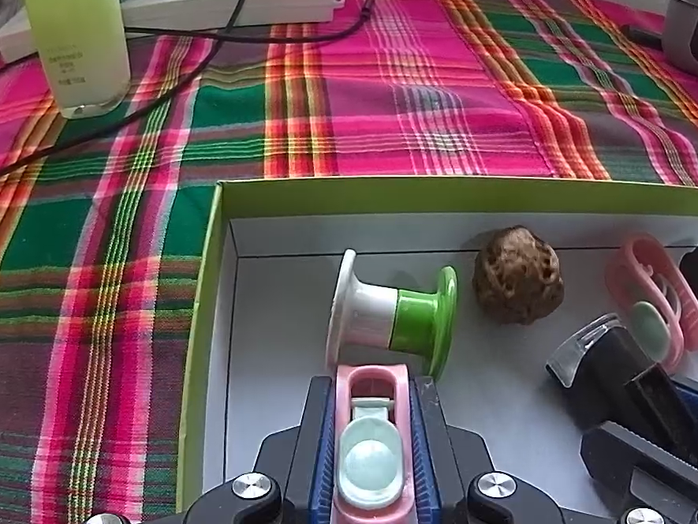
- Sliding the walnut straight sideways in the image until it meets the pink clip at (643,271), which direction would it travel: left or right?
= right
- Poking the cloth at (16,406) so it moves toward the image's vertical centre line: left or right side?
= left
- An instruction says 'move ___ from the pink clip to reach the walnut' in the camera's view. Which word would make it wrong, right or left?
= right
